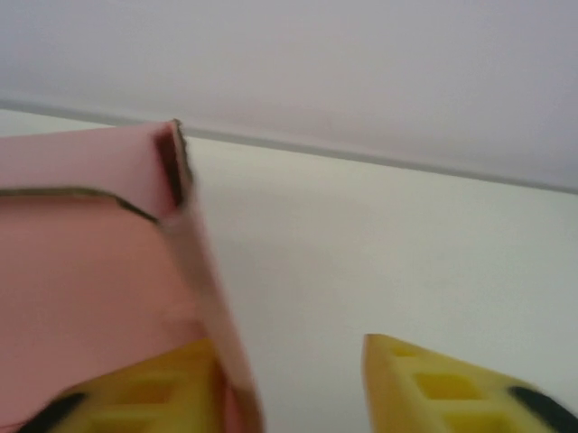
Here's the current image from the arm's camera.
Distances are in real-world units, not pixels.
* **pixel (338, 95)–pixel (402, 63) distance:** 68 mm
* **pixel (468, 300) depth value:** 312 mm
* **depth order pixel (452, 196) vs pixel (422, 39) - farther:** Pixel (452, 196)
